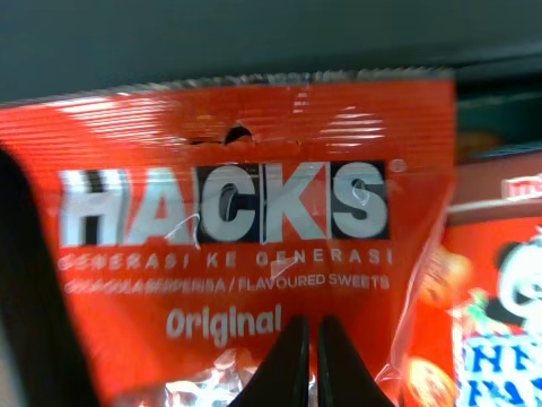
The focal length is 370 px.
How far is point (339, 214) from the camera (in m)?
0.092
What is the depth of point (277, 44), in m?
0.094
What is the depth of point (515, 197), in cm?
10.0
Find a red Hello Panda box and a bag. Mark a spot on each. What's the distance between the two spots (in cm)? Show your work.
Red Hello Panda box: pixel (532, 288), depth ≈ 10.5 cm
Bag: pixel (244, 193), depth ≈ 9.2 cm
Difference across the image ≈ 8.5 cm
Depth difference = 10.5 - 9.2 = 1.3 cm
Distance = √(difference across the image² + depth difference²) = √(8.5² + 1.3²) = 8.6 cm
